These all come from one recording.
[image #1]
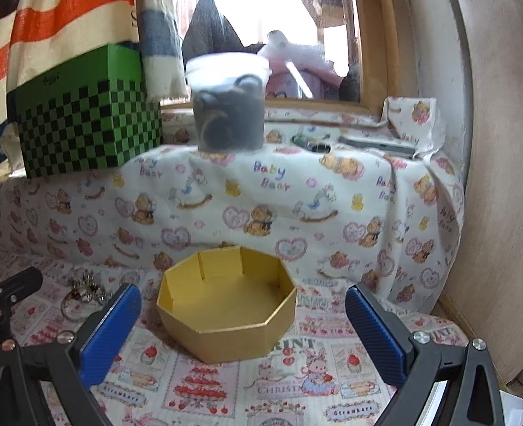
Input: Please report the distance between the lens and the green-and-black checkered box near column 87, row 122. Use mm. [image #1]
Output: 188
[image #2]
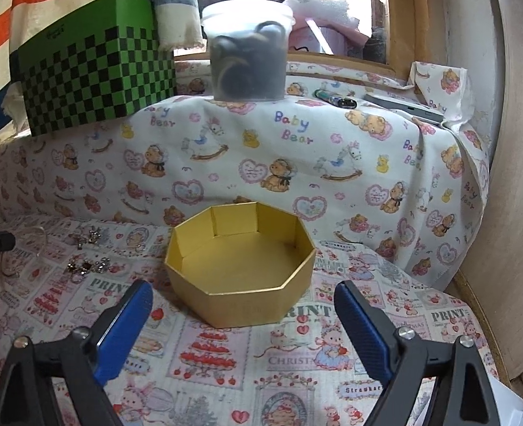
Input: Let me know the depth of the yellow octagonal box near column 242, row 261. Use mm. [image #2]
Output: 231
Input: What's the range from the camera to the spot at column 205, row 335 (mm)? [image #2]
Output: 163
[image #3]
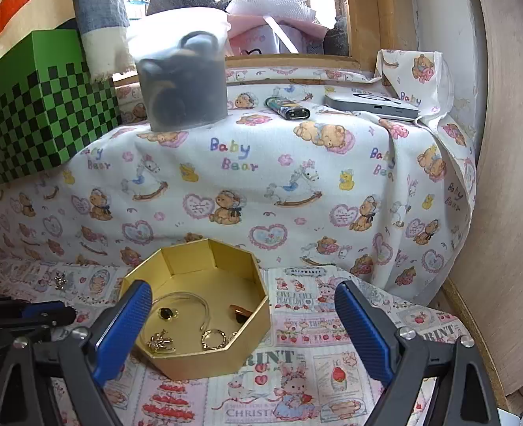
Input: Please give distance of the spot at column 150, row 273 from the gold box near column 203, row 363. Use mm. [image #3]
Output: 111
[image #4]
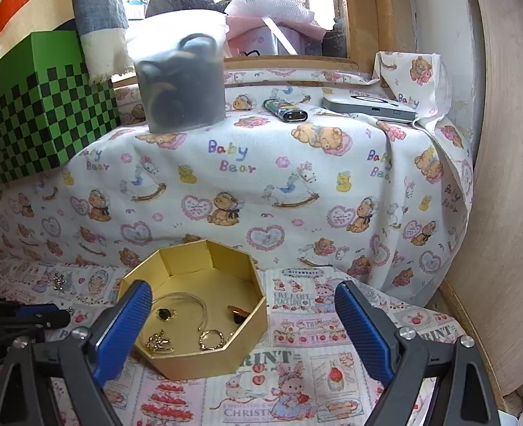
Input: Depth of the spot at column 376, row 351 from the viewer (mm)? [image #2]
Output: 67
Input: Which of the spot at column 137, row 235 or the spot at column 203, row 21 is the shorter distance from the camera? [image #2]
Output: spot at column 203, row 21
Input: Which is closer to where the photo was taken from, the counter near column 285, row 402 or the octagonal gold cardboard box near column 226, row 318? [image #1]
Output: counter
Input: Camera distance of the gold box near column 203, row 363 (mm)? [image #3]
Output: 132
